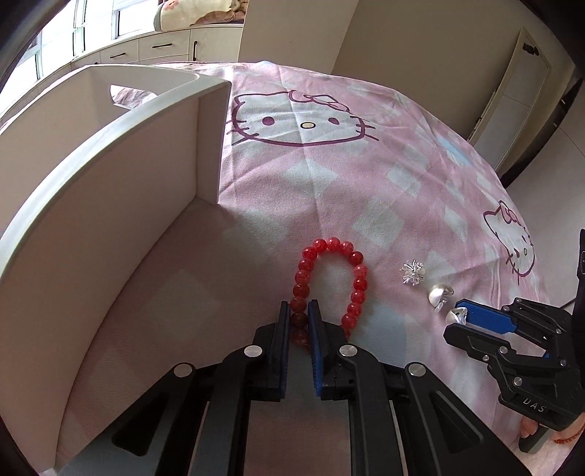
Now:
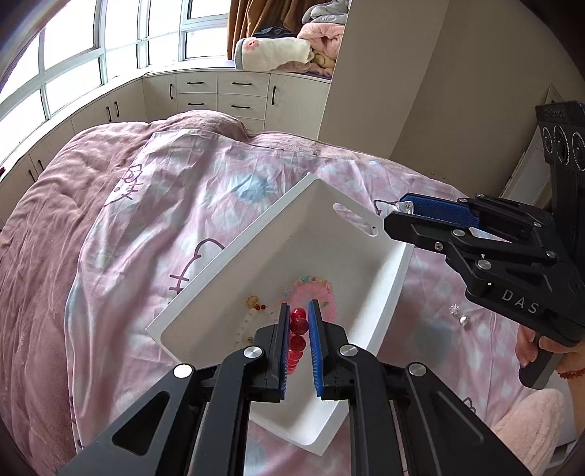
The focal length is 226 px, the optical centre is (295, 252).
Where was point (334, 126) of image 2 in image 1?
hidden
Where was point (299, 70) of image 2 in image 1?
[221, 19]
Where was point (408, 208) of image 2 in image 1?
moved
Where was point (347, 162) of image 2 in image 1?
[219, 69]
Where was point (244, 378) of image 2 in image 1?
on the gripper
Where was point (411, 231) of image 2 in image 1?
moved
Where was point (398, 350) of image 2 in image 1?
hidden
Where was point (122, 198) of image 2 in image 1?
out of view
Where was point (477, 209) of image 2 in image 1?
moved
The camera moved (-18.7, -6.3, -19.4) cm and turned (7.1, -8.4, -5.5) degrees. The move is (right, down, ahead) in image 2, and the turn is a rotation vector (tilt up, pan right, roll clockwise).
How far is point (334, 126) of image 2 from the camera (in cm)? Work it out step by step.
Same point in image 1: hidden, so can't triangulate
Estimated depth ≈ 94.7 cm
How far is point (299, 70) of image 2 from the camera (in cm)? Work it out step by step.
Same point in image 1: (221, 19)
Lens distortion: too large to triangulate
Estimated depth ≈ 97.9 cm
